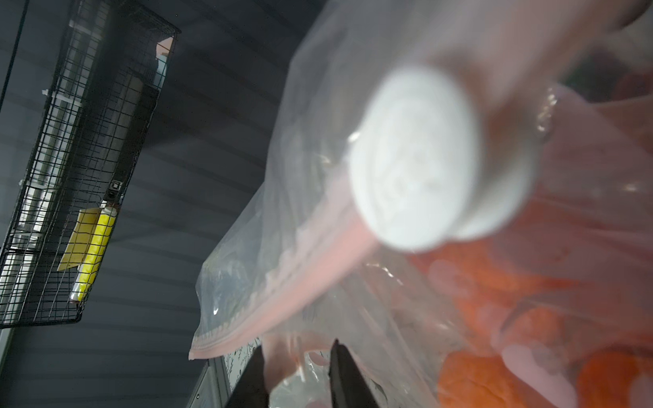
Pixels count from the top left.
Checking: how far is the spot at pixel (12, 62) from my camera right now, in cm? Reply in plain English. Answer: The range from the camera to the spot at pixel (12, 62) is 31.3 centimeters.
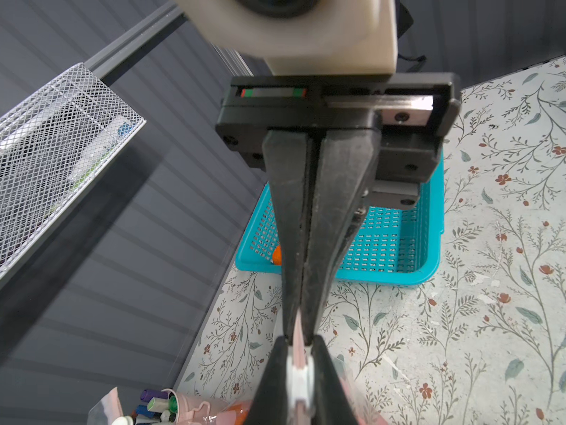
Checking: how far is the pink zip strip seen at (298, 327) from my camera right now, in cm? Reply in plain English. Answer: The range from the camera to the pink zip strip seen at (298, 327) is 9.0 centimeters.
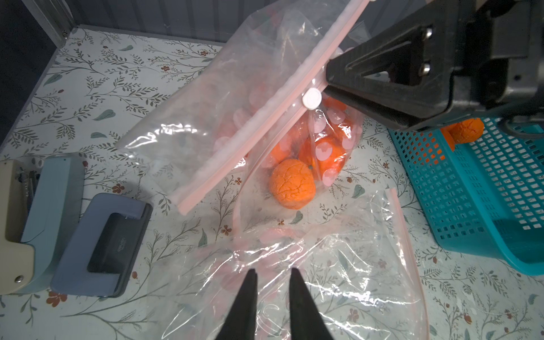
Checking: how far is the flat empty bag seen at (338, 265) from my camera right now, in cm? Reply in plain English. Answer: The range from the camera to the flat empty bag seen at (338, 265) is 28.4 centimeters.
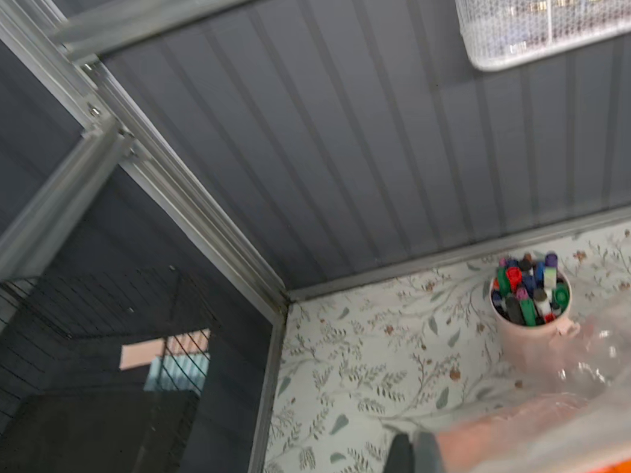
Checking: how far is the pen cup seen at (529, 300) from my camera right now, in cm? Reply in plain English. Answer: The range from the camera to the pen cup seen at (529, 300) is 40.0 centimeters.
